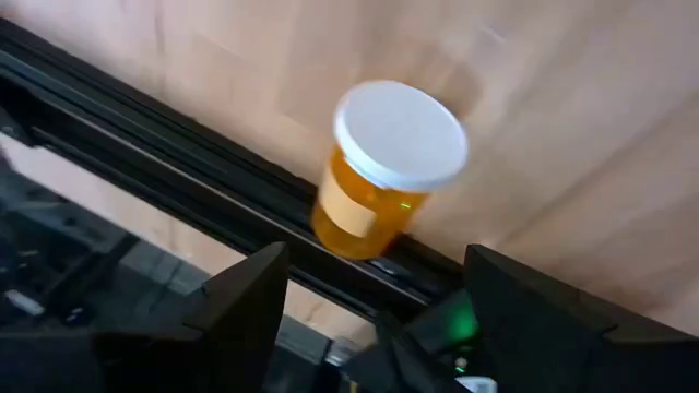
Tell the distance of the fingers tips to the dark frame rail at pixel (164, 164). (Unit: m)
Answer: 0.154
